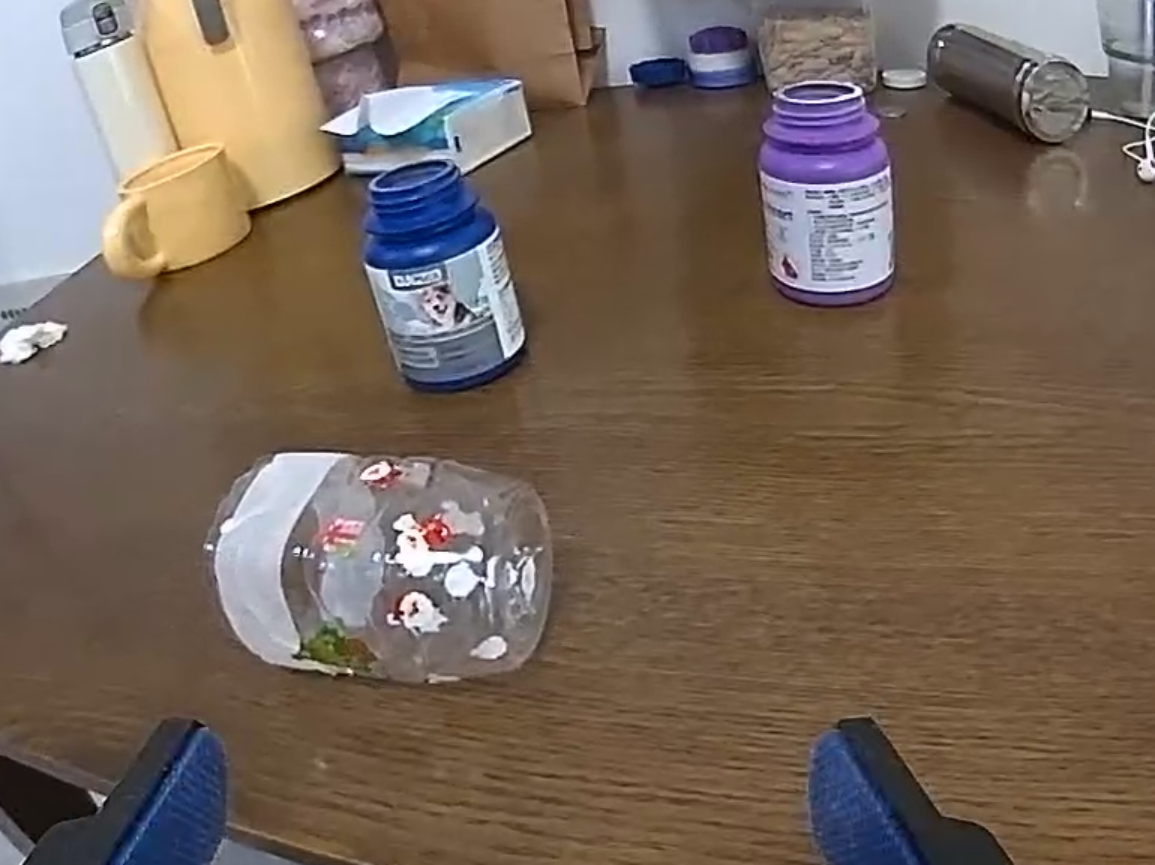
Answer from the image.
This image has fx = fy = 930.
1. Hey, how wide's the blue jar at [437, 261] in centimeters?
6.0 cm
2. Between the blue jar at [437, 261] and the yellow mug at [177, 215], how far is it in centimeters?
36.9 cm
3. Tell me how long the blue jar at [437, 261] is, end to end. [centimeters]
10.4 cm
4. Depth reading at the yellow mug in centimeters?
65.5 cm
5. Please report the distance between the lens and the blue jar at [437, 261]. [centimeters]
38.6 cm
